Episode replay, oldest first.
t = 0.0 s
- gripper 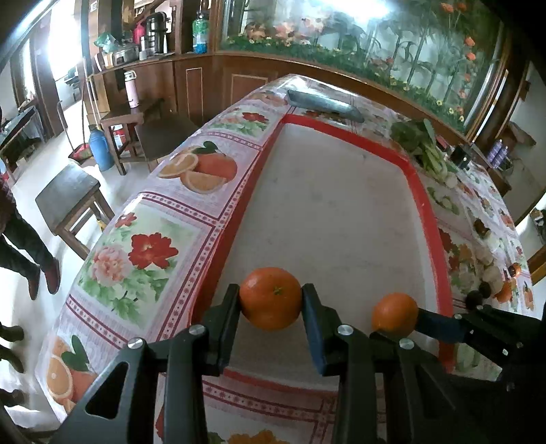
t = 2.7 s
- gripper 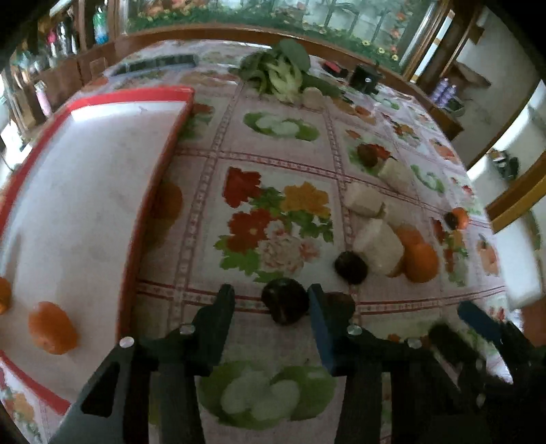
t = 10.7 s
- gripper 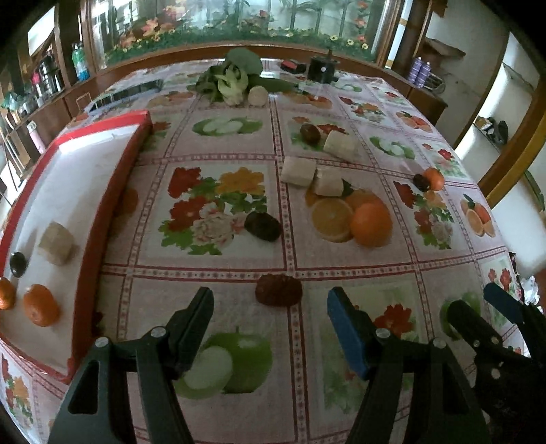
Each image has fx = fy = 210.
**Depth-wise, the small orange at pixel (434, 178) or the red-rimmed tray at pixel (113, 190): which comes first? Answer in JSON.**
{"answer": "red-rimmed tray"}

